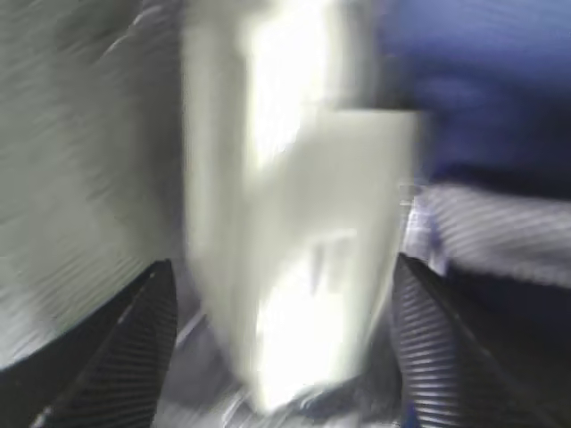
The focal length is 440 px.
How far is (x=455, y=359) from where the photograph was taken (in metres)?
0.078

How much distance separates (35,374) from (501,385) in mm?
72

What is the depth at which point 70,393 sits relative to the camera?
0.064 m

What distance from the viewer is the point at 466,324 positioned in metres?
0.084

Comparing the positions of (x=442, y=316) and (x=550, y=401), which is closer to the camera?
(x=550, y=401)

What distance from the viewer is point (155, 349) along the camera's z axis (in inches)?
3.83

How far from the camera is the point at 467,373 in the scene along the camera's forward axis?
73mm

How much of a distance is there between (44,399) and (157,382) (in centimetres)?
4.1

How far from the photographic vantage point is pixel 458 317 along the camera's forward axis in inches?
3.41

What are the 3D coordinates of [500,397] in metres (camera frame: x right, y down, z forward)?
(0.031, 0.029, 0.064)

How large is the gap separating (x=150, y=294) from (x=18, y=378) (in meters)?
0.033

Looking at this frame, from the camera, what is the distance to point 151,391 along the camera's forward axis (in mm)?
96

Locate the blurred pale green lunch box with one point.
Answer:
(294, 224)

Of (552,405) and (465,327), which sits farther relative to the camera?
(465,327)

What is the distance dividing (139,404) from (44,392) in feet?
0.092

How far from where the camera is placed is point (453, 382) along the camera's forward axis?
77 mm

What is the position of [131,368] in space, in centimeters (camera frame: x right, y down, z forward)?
(-2.9, 3.2, 8.3)
